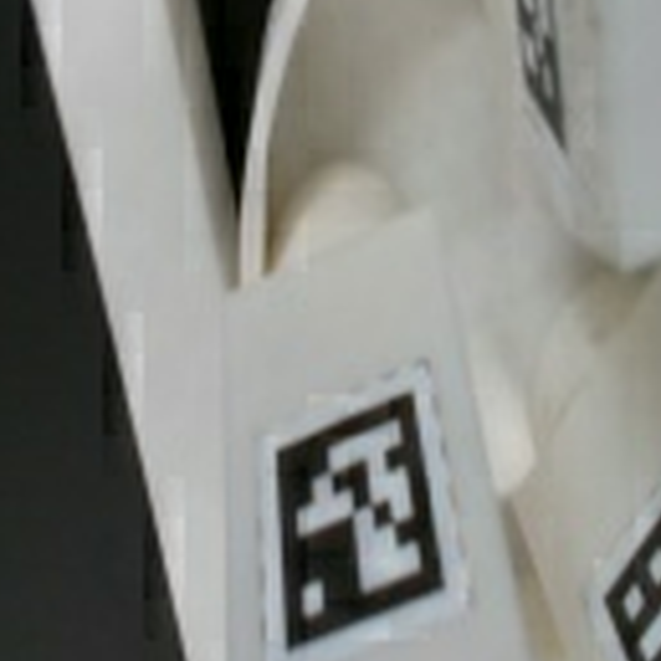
From where the picture was taken, the surface at <140, 648> is about 190 millimetres away.
The surface at <48, 89> sits 160 millimetres from the camera.
Measured from the camera, the surface at <7, 146> is 163 millimetres away.
In this photo, of the surface at <453, 581> and the surface at <7, 586>, the one closer to the camera is the surface at <453, 581>.
